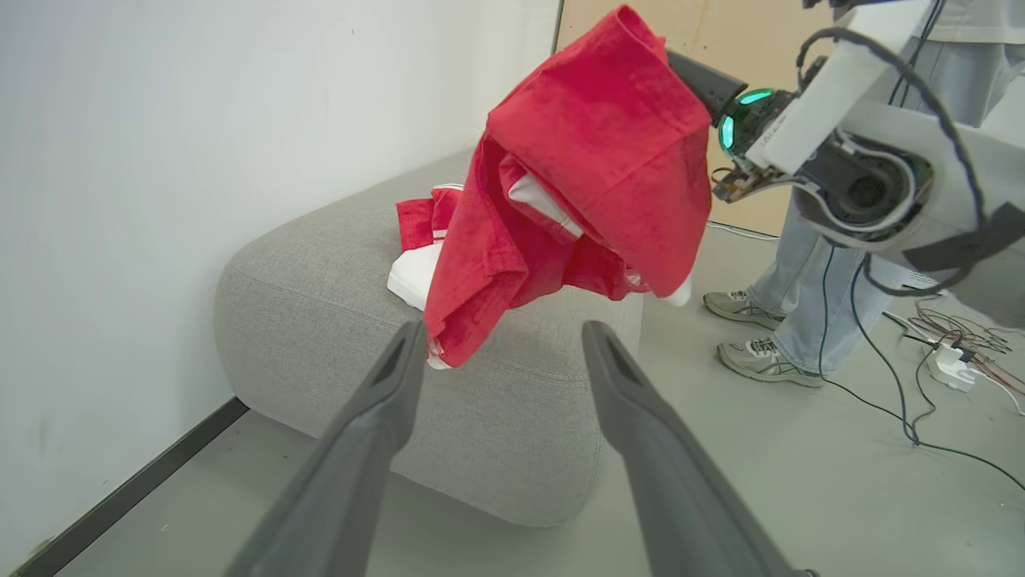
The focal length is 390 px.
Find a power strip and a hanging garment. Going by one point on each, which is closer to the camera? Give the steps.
Power strip: at (945, 361), depth ~ 103.0 cm
Hanging garment: at (592, 151), depth ~ 19.6 cm
Compare the depths: 19.6 < 103.0
Closer to the camera: hanging garment
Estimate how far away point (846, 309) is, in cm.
83.3
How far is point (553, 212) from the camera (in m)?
0.227
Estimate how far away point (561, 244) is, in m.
0.272
